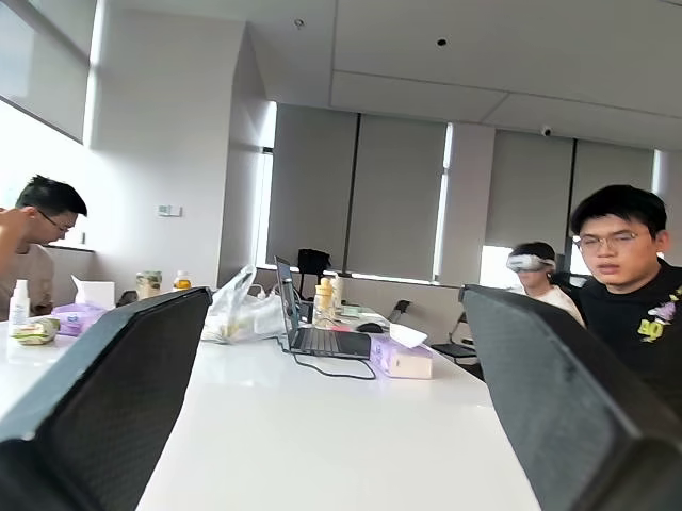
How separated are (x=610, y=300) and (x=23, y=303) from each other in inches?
58.66

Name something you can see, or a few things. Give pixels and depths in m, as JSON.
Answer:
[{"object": "laptop", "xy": [321, 342], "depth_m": 0.896}]

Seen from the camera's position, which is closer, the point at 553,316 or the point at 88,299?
the point at 553,316

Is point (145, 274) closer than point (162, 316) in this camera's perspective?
No

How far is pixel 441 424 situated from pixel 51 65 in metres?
2.886

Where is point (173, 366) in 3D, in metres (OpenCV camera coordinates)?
(-0.041, 0.023, 0.081)

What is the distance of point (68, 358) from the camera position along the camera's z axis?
60 millimetres

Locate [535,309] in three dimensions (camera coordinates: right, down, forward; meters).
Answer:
(0.043, 0.007, 0.070)

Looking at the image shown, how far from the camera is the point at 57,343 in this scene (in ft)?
2.324

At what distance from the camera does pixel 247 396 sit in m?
0.523

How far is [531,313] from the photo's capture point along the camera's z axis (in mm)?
69

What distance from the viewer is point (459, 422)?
0.491 m

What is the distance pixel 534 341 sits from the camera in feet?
0.219

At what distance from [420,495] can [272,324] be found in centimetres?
63.3

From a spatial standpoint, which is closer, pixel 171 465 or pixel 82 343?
pixel 82 343

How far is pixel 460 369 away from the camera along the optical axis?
769mm

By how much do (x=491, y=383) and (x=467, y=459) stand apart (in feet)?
1.248

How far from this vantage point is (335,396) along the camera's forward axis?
552 millimetres
